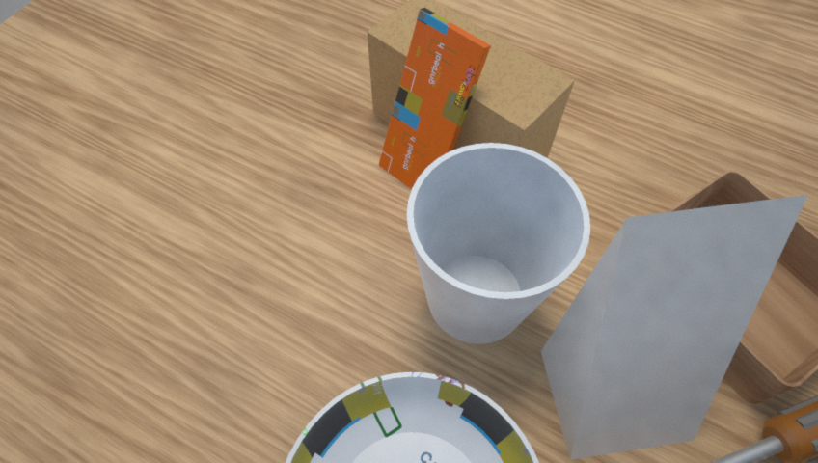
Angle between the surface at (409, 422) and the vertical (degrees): 57 deg
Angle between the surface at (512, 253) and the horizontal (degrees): 82 deg
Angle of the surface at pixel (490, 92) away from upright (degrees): 90 deg
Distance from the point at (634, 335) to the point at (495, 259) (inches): 5 in
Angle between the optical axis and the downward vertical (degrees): 30 deg
